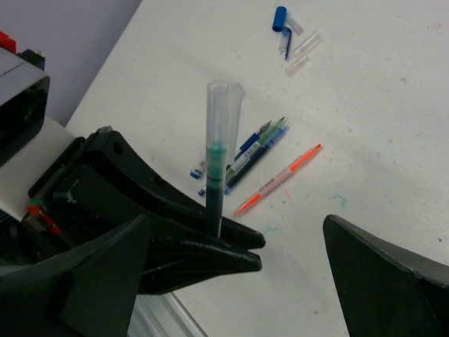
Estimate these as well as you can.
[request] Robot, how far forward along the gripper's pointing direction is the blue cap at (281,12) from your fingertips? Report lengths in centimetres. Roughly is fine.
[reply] 35 cm or so.
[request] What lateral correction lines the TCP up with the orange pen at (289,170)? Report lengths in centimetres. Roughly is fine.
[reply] It comes to 6 cm right.
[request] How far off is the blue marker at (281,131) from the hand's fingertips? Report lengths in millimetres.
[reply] 248 mm from the fingertips.
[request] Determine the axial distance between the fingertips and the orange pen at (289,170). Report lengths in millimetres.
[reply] 151 mm.
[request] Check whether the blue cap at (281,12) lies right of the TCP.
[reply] yep
